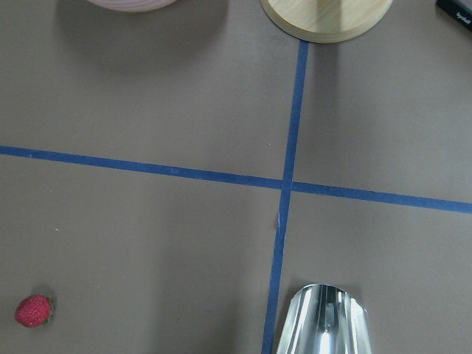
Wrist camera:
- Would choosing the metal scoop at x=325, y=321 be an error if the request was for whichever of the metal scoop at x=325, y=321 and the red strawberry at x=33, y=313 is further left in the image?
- Yes.
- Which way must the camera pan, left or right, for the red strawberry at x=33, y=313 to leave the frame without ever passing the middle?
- Right.
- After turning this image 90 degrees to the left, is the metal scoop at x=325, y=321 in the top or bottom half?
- Top.
